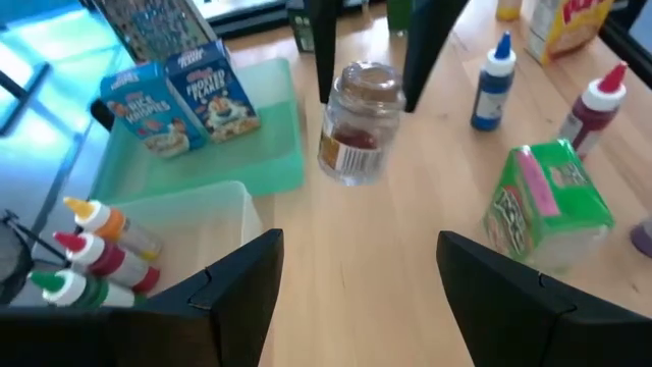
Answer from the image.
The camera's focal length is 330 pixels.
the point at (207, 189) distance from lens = 35.7 cm
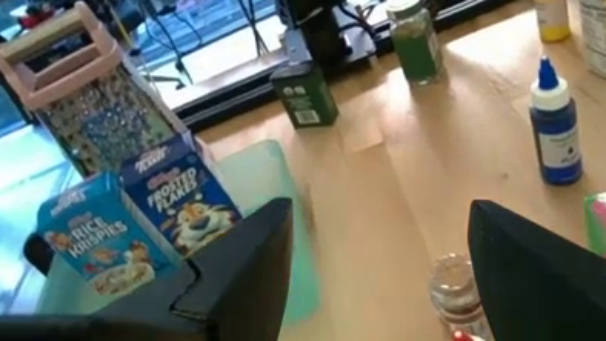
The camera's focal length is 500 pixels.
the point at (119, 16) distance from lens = 229.4 cm
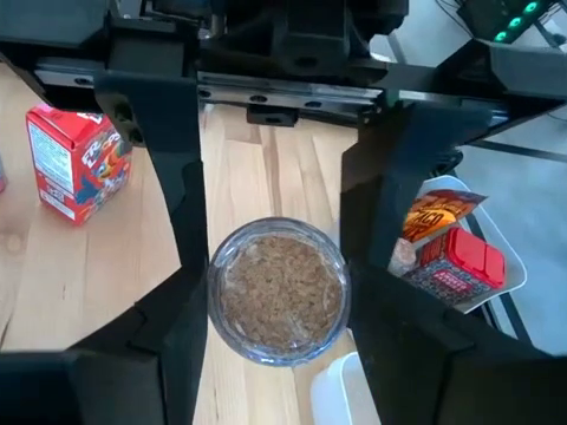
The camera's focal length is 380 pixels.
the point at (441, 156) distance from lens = 13.2 cm
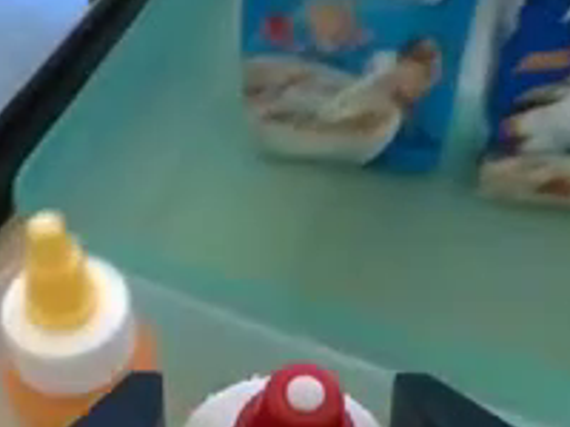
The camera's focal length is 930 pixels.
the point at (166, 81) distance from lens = 34.5 cm
